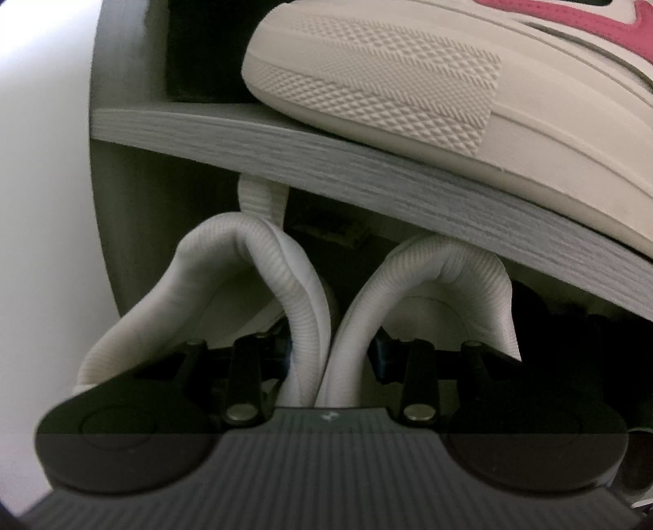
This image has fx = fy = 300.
Determine the distance from the surface at 378,309 to the surface at 369,311. Give it in centimetres.
=> 0.4 cm
From where the camera is, is the surface at 428,522 the more distant one compared to the surface at 369,311?
(A) No
(B) Yes
=> (A)
Depth estimate for the surface at 378,309, please.
(A) 11.6 cm
(B) 19.7 cm
=> (A)
